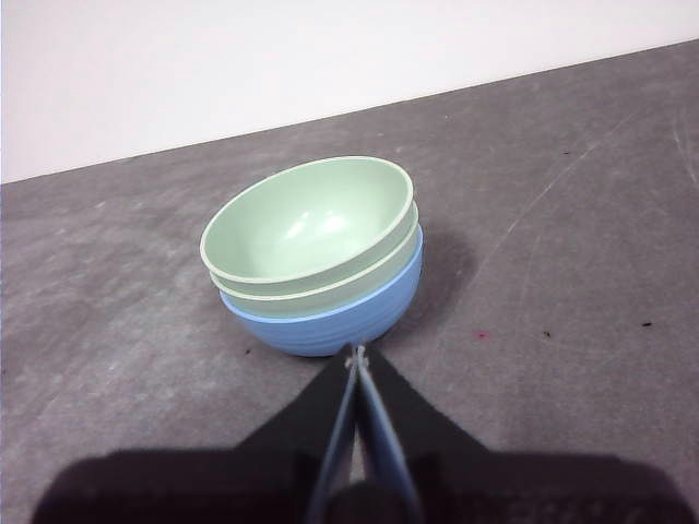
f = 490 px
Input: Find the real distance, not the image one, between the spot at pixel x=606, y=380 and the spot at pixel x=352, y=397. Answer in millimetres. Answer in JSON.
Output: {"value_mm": 193}
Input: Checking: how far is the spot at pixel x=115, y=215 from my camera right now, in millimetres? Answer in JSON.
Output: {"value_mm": 638}
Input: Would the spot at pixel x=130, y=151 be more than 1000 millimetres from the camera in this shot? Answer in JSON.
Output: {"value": false}
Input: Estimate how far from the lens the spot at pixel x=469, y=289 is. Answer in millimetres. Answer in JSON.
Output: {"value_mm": 339}
